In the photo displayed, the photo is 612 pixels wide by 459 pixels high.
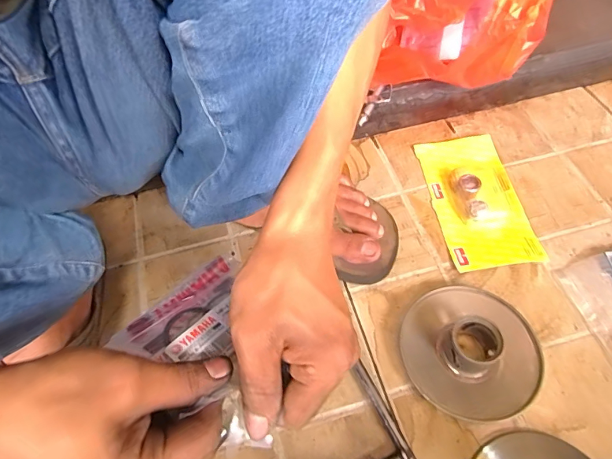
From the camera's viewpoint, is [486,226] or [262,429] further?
[486,226]

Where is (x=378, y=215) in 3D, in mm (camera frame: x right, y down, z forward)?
(76, -14, 442)

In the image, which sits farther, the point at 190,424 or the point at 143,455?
the point at 190,424

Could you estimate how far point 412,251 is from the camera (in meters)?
0.441

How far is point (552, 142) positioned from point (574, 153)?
2.7 cm

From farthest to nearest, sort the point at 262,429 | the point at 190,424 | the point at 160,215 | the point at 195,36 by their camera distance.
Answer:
1. the point at 160,215
2. the point at 262,429
3. the point at 190,424
4. the point at 195,36

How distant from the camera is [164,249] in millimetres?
453

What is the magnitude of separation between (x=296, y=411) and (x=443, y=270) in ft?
0.816

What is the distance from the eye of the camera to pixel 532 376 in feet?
1.176

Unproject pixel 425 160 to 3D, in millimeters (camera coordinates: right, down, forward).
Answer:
(143, -82, 505)

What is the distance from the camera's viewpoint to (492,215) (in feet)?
1.462

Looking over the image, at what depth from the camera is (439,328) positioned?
0.390 m

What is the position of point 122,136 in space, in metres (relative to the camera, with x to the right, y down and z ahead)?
(-0.134, -0.068, 0.302)

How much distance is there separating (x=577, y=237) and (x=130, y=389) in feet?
1.465

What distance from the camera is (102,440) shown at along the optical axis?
0.604ft

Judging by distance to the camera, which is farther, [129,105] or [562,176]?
[562,176]

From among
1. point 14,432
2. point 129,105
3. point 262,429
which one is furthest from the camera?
point 129,105

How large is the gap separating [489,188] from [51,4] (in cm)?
42.6

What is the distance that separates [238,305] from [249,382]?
42 millimetres

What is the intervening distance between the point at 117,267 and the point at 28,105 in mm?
204

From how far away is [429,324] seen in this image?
0.392 metres

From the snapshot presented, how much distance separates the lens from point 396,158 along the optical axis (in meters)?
0.516

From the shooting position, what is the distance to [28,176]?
0.947ft
